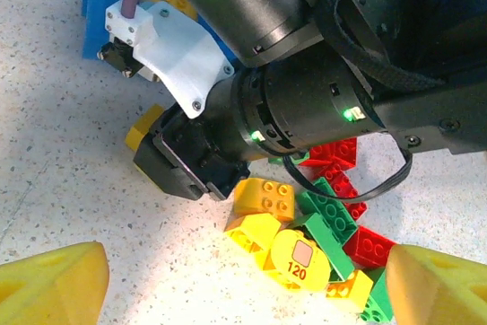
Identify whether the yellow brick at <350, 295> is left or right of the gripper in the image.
right
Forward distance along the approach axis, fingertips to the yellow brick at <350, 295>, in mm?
145 mm
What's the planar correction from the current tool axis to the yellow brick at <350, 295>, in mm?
93 mm to the right, then 196 mm down
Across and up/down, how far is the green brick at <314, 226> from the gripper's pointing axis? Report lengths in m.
0.062 m to the right, then 0.147 m down
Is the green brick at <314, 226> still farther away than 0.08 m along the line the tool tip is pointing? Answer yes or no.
yes
